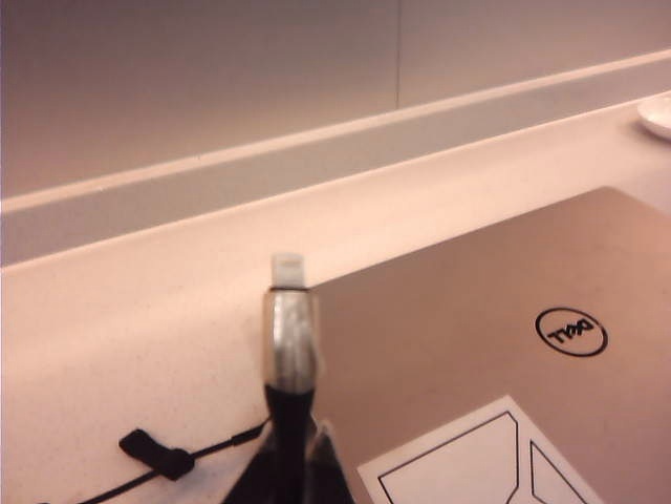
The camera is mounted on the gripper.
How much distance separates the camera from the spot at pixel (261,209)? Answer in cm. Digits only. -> 45.5
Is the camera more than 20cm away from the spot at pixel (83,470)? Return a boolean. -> true
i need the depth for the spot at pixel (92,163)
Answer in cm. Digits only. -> 39.8
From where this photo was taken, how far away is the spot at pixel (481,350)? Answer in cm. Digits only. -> 28.2
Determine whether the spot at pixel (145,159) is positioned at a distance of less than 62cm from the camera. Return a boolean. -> true
